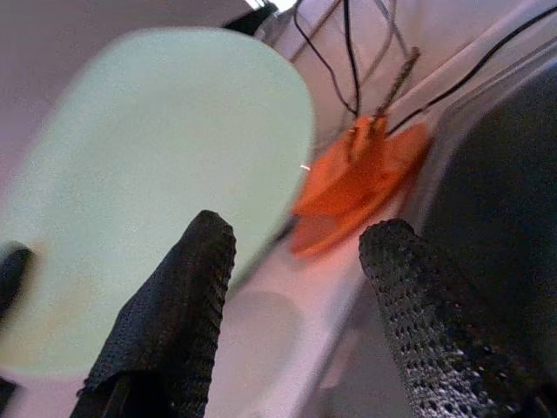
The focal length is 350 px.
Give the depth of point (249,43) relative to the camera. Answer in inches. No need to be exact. 8 inches
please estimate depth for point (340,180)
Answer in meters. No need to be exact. 0.38 meters
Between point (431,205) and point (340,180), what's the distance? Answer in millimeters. 103 millimeters
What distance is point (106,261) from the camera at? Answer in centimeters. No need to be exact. 20 centimeters
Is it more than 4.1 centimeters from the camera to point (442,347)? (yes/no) Yes
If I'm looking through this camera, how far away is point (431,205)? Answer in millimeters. 301 millimeters
